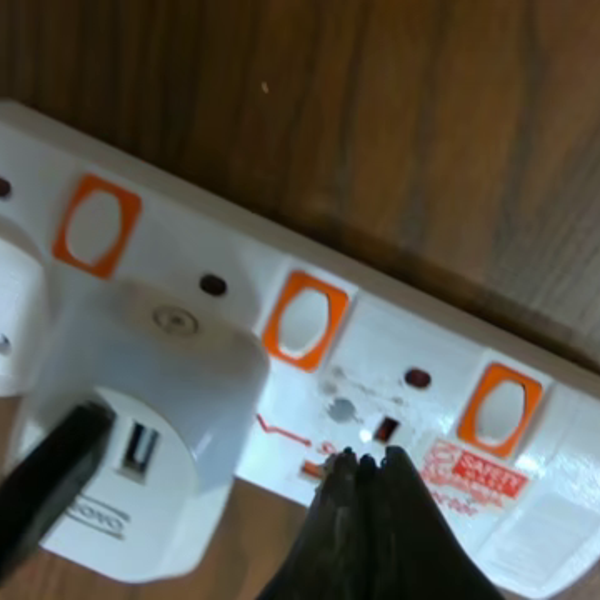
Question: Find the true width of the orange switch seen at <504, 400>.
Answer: 16mm wide.

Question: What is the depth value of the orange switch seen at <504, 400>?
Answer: Close to 134mm.

